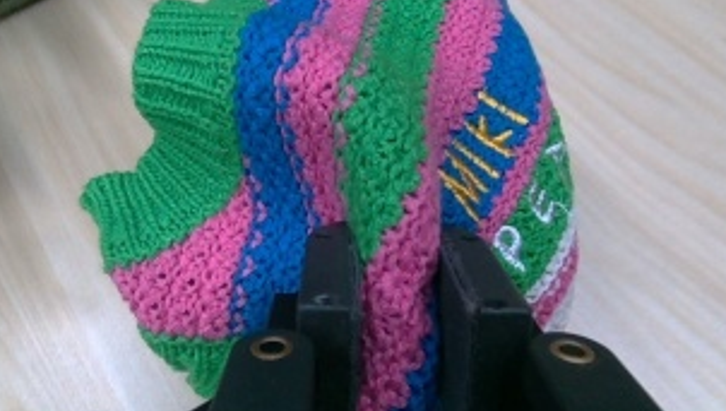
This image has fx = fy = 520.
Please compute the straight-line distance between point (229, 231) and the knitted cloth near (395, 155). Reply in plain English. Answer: Taking depth into account, point (229, 231) and the knitted cloth near (395, 155) are 1.9 in apart.
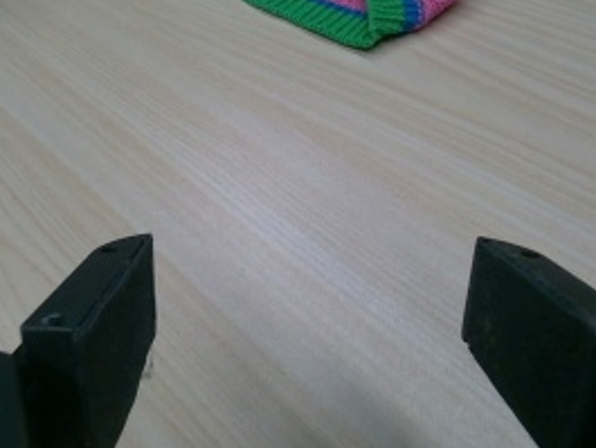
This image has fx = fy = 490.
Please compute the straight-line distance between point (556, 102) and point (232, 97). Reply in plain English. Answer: Taking depth into account, point (556, 102) and point (232, 97) are 5.1 in apart.
